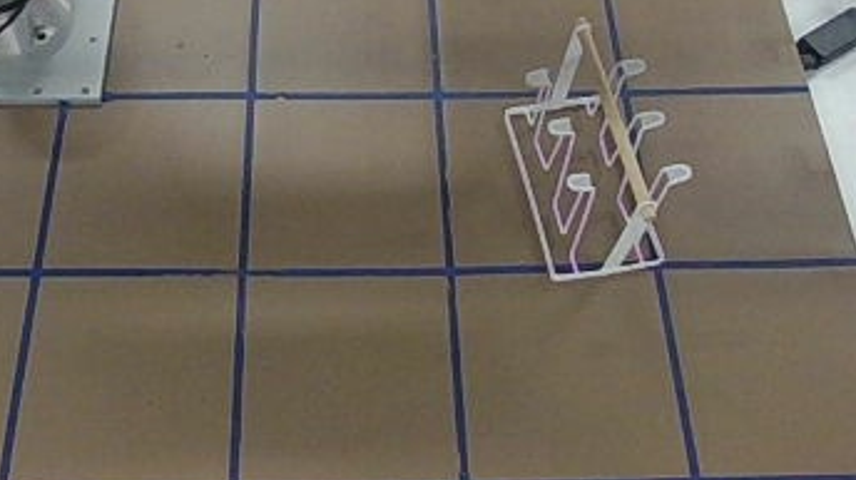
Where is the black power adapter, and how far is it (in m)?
(832, 38), 1.284 m
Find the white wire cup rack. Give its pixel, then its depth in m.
(578, 138), 1.145 m
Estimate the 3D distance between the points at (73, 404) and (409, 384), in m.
0.366
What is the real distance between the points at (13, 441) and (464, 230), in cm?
55.1
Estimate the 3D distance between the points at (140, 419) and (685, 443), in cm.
58.0
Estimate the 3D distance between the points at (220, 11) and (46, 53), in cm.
23.6
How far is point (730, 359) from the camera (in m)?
1.004
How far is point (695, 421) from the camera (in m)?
0.975
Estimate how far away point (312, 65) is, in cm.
120.4
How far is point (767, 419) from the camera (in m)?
0.975
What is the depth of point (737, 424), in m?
0.974
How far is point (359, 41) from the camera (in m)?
1.222
